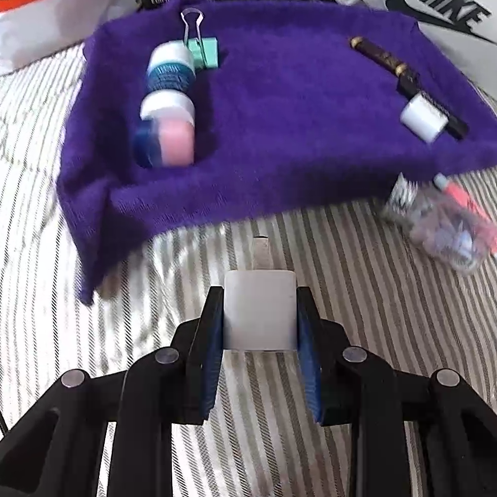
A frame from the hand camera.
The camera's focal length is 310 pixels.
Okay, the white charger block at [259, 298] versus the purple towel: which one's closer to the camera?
the white charger block

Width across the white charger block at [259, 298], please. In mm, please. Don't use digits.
twenty-five millimetres

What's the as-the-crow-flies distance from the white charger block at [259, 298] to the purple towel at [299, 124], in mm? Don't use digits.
one hundred fifty-five millimetres

